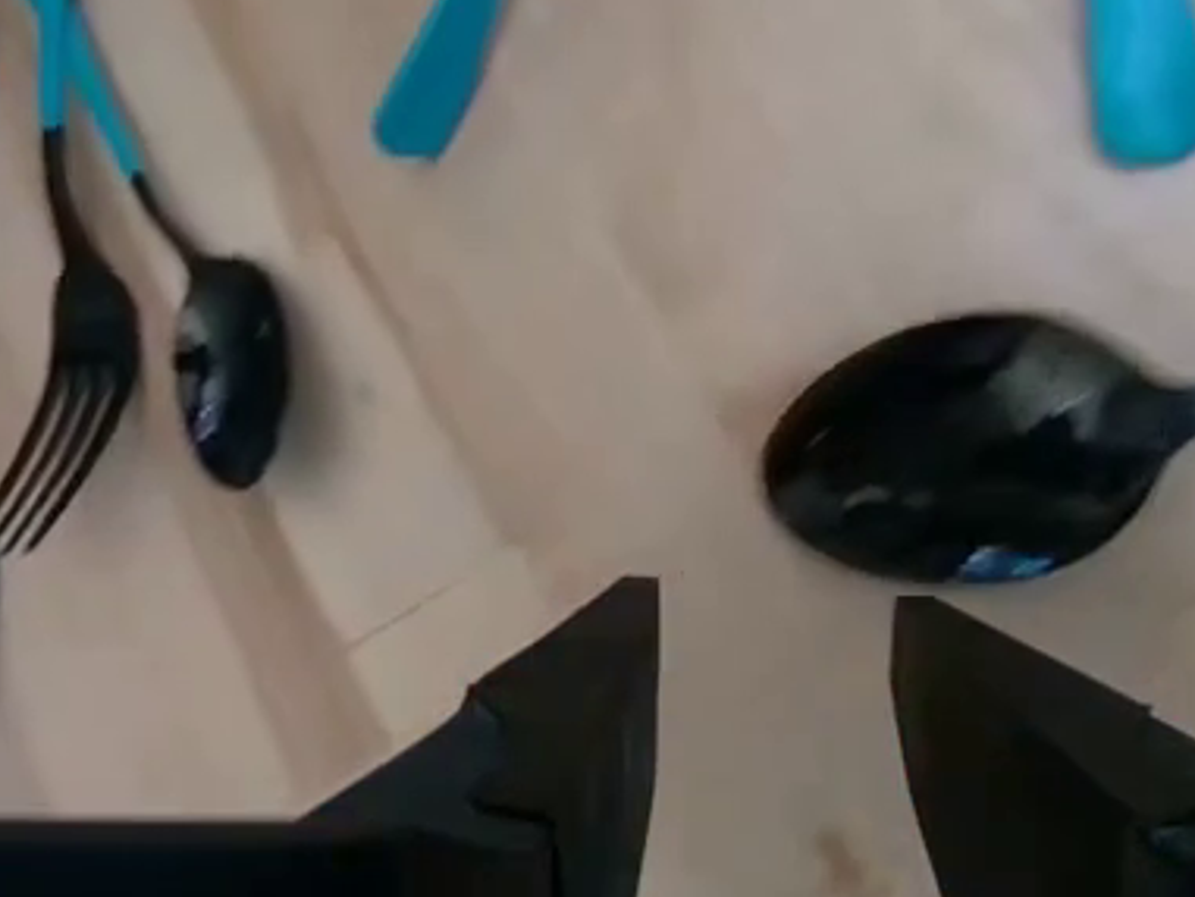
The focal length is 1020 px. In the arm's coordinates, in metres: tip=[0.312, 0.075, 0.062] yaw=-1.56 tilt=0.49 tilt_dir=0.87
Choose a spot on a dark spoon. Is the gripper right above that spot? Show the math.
Dark spoon: pixel (983, 450)
Spot straight below the gripper: (887, 545)
Gap right in the picture ≈ 0.014 m
Gap up in the picture ≈ 0.016 m
Picture right, in the arm's axes = (cos(yaw), sin(yaw)) = (cos(-1.56), sin(-1.56)) = (0.011, -1.000)
Picture up, in the arm's axes = (-sin(yaw), cos(yaw)) = (1.000, 0.011)
Move = gap right × picture right + gap up × picture up = 0.014 × (0.011, -1.000) + 0.016 × (1.000, 0.011) = (0.016, -0.014) m
New position = tip + move = (0.312, 0.075) + (0.016, -0.014) = (0.328, 0.061) m
Length of the move = √(0.016² + (-0.014)²) = 0.021 m
Lined up (within 0.02 m)? 0.021 ≥ 0.02, so no
